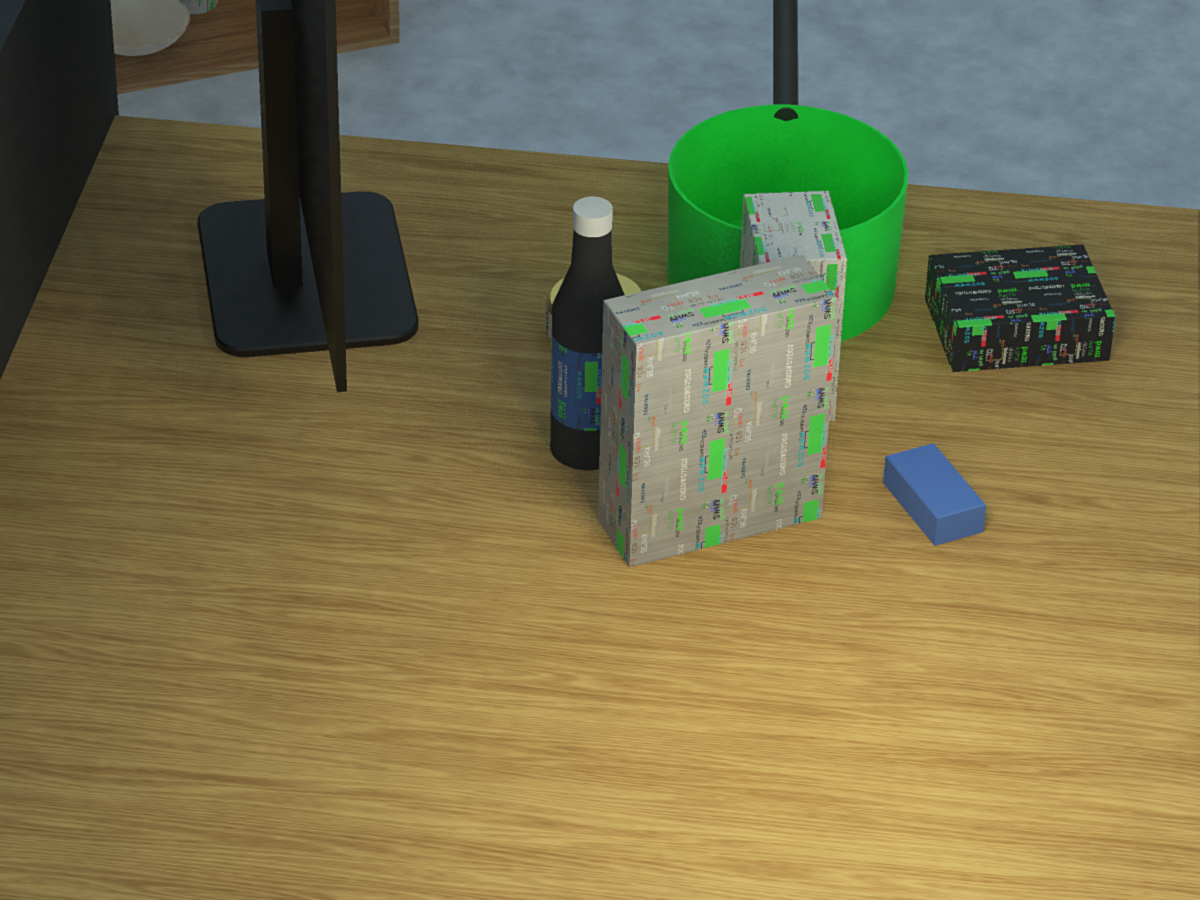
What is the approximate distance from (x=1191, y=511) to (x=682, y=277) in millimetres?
475

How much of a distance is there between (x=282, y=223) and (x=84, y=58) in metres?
0.270

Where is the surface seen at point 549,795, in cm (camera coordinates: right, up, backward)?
(-3.6, -24.6, -258.0)

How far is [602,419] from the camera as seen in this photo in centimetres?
276.1

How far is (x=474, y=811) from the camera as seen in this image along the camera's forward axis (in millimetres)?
2565

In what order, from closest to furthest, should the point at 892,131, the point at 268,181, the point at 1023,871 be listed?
the point at 1023,871 → the point at 268,181 → the point at 892,131

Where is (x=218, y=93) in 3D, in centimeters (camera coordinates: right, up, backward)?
(-50.3, 47.0, -477.2)

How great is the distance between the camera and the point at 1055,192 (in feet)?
15.175

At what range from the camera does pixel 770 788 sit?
101.97 inches

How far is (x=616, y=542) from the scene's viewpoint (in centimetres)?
279.6

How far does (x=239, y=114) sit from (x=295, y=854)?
233.5 cm

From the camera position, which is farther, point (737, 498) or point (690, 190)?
point (690, 190)

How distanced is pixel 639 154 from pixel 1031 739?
7.023 feet

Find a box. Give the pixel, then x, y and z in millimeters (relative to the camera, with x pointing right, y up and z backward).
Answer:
(715,408), at (87, 31, -2720)

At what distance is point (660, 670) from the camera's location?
2.688 meters

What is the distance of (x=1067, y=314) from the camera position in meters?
2.977

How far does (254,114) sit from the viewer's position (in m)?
4.734

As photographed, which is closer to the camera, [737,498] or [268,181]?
[737,498]
